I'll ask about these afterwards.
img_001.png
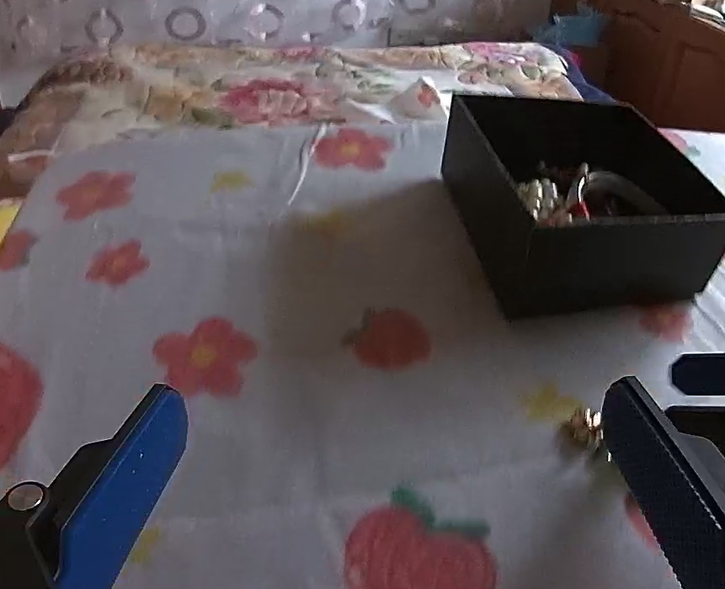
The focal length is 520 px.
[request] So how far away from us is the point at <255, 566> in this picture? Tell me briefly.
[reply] Around 5.8 inches.
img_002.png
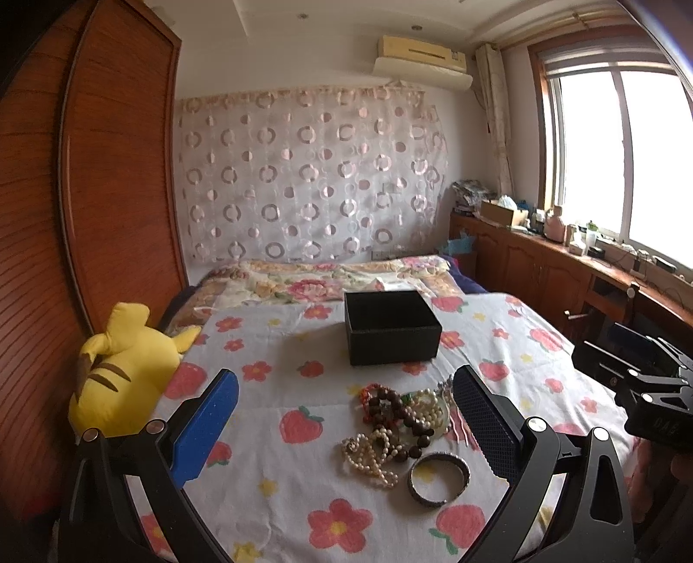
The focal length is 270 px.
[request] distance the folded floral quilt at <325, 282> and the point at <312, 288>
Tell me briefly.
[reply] It's about 4.0 inches.
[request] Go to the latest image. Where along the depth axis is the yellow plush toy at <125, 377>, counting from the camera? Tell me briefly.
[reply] The depth is 16.7 inches.
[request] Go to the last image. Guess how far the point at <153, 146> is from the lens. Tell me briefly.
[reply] It's about 31.4 inches away.
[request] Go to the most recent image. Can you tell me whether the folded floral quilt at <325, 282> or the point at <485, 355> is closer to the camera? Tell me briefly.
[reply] The point at <485, 355> is closer.
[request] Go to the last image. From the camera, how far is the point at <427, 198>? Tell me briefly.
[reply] It's 84.1 inches away.
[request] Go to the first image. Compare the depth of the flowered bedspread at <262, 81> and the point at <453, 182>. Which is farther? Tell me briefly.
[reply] The flowered bedspread at <262, 81>, I'd say.
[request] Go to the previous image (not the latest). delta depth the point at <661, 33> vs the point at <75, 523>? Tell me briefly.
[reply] The point at <661, 33> sits 52.6 inches further back.
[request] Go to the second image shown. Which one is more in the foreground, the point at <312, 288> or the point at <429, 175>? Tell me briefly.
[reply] The point at <312, 288>, by the look of it.
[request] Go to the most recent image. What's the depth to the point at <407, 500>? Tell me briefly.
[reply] Looks like 7.1 inches.
